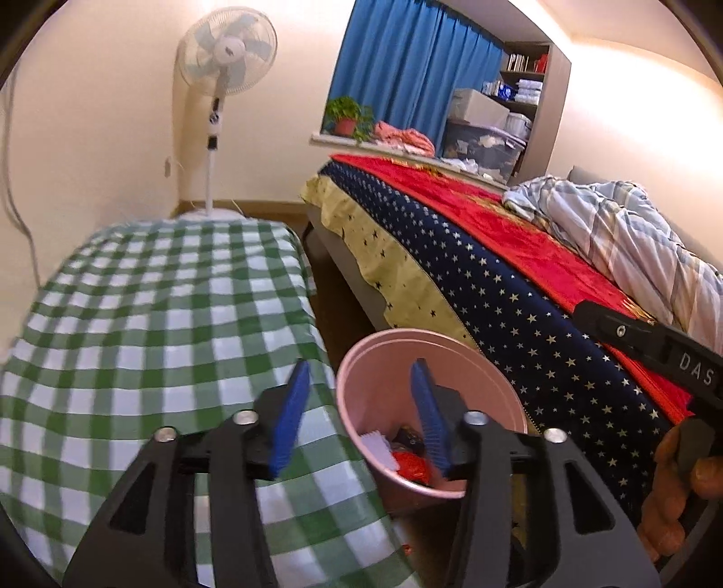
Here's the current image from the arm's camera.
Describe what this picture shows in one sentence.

A gripper reaches into a room with a checked cloth-covered surface on the left, a pink tub in the middle, and a bed with patterned covers on the right.

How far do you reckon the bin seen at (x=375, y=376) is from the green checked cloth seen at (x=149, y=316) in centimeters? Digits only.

31.8

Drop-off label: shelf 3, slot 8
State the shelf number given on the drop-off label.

The shelf number is 3.

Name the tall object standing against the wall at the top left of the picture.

It is a white pedestal fan.

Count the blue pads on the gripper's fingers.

There are two blue pads.

